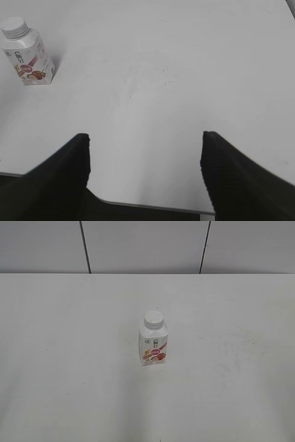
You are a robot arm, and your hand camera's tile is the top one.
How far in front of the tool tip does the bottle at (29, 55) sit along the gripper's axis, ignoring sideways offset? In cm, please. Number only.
28.2
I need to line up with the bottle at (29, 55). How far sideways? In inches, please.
7.4 left
